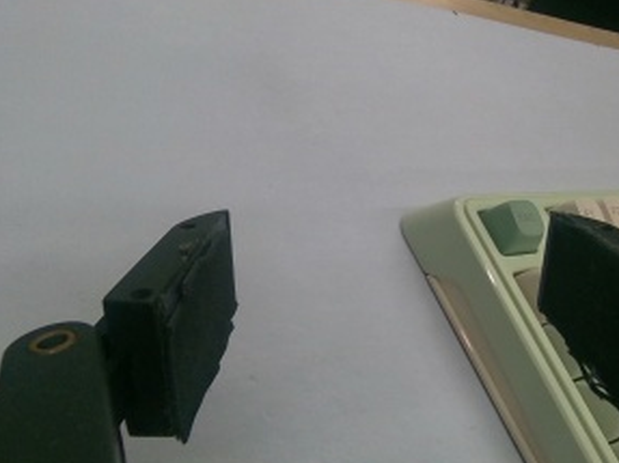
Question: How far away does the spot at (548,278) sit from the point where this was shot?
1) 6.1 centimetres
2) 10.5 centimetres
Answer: 2

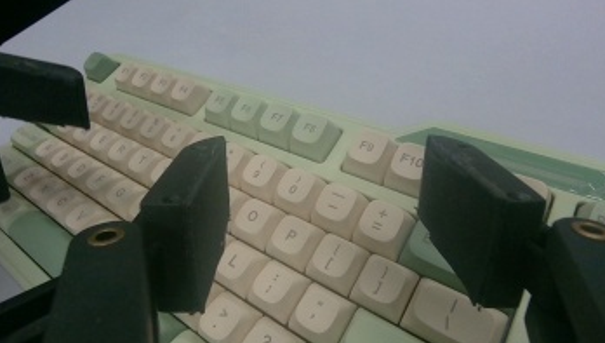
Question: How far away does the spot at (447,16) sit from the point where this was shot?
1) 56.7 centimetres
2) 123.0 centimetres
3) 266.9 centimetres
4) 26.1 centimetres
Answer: 4

